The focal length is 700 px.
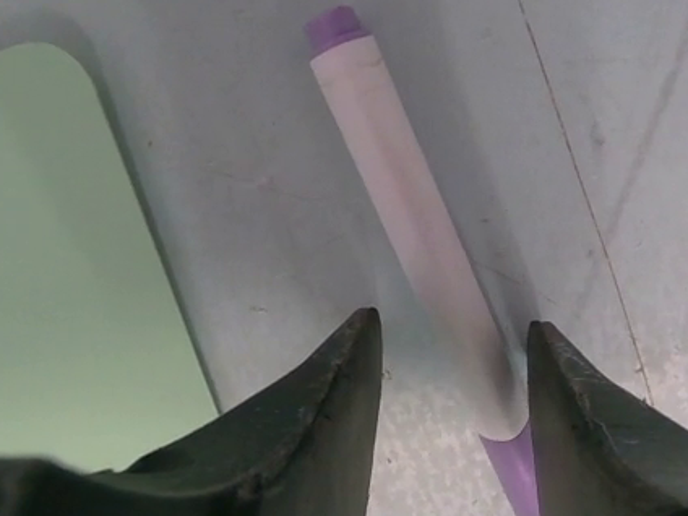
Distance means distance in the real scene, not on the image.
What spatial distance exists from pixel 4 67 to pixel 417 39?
8.3cm

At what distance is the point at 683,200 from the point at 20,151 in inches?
5.41

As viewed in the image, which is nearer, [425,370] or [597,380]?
[597,380]

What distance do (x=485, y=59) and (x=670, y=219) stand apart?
0.050 metres

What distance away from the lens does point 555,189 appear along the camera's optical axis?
0.139 m

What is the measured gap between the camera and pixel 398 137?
0.444 ft

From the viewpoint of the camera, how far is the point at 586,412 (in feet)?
0.289

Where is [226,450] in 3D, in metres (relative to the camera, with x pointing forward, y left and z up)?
(0.084, 0.013, -0.022)

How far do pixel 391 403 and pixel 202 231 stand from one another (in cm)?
5.6

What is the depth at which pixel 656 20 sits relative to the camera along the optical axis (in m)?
0.126

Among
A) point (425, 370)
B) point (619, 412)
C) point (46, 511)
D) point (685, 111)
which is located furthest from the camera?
point (425, 370)

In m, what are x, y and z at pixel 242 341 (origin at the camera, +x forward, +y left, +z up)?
(0.160, 0.022, -0.018)

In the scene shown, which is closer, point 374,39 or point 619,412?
point 619,412

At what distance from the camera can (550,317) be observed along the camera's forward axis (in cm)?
14.6

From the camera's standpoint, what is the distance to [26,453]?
0.177m

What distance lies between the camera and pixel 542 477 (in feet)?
0.374

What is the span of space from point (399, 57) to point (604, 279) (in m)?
0.063

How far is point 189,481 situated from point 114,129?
99 millimetres

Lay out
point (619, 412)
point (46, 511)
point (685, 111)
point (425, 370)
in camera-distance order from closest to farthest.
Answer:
1. point (46, 511)
2. point (619, 412)
3. point (685, 111)
4. point (425, 370)

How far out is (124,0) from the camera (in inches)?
5.70

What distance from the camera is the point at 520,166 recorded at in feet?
0.455

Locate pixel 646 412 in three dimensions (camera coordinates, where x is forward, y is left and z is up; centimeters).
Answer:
(8.9, -4.1, -2.1)

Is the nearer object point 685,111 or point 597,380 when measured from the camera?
point 597,380
